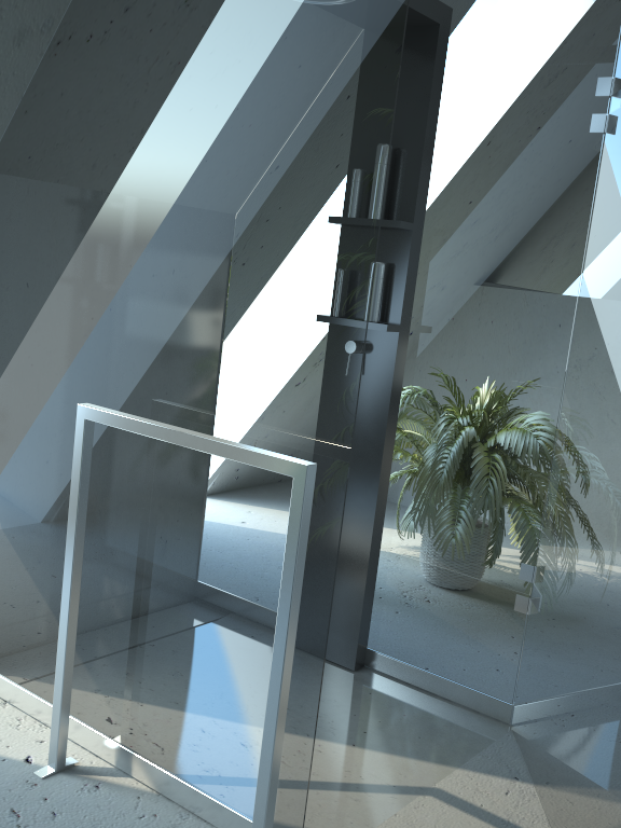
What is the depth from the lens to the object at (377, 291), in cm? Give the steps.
Opposite edges: (379, 261), (373, 322)
Physical size across the line of sight ≈ 17.9 cm
Size in the image = sqrt((379 - 373)^2 + (322 - 261)^2) = 61 px
Focal length ≈ 960 px
Distance = focal length * physical size / size in the image = 960 * 17.9 / 61 = 281.7 cm
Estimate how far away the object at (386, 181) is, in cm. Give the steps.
Opposite edges: (388, 144), (382, 218)
Physical size across the line of sight ≈ 21.6 cm
Size in the image = sqrt((388 - 382)^2 + (218 - 144)^2) = 74 px
Distance = focal length * physical size / size in the image = 960 * 21.6 / 74 = 280.2 cm
